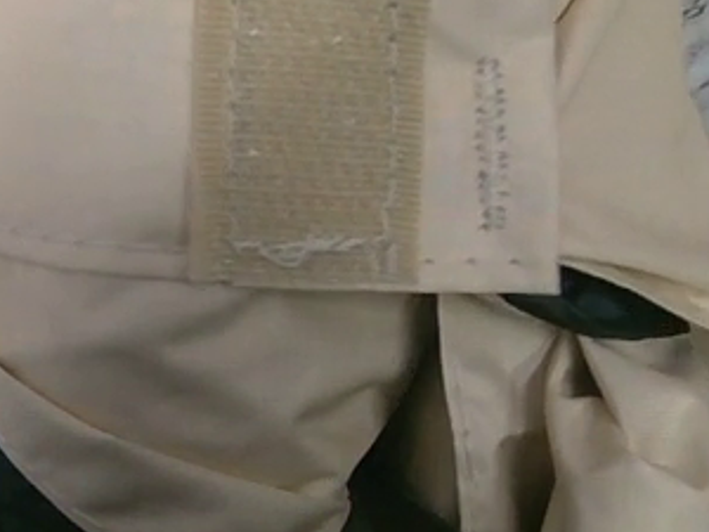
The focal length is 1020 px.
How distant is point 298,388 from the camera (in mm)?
92

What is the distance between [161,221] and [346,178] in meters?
0.016

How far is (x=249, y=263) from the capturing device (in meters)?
0.086

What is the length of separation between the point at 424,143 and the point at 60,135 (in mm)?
31

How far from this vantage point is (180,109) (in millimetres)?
84

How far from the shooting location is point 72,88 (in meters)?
0.084

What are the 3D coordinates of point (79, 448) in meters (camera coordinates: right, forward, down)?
(-0.025, 0.089, 0.016)

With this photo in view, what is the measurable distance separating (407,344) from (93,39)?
0.040 m

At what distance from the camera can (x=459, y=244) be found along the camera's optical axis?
0.092m

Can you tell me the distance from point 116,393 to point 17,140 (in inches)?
0.94

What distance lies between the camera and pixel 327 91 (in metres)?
0.086

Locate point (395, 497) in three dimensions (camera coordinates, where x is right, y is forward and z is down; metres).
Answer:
(0.004, 0.106, 0.024)

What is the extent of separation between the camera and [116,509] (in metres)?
0.090

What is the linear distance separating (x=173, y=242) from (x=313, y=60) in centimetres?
1.9

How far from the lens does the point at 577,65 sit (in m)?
0.098

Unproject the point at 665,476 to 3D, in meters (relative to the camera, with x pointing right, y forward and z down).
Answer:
(0.028, 0.098, 0.019)

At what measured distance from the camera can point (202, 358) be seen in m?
0.088

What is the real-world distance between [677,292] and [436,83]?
3.2cm
